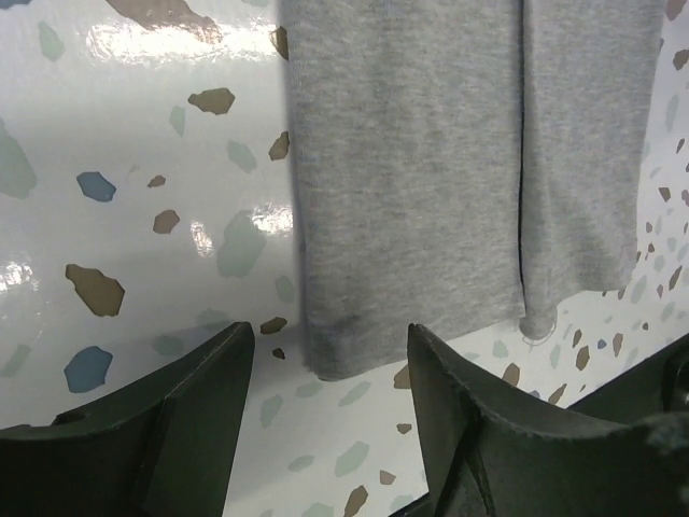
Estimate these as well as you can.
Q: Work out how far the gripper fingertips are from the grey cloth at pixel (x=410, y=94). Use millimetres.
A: 94mm, roughly.
